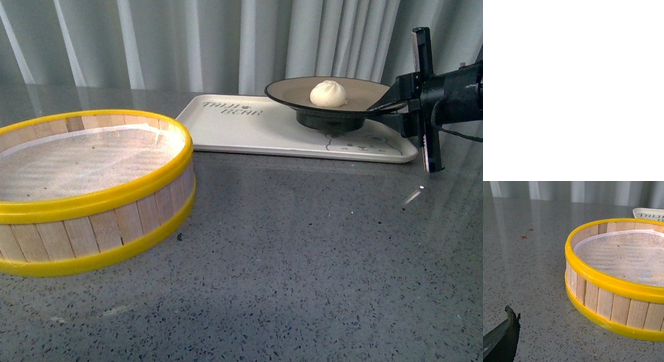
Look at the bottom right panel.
- the steamer basket located at (652, 292) left/right of gripper: Right
- forward distance from fingertips along the tool axis to the steamer basket located at (652, 292): 8.9cm
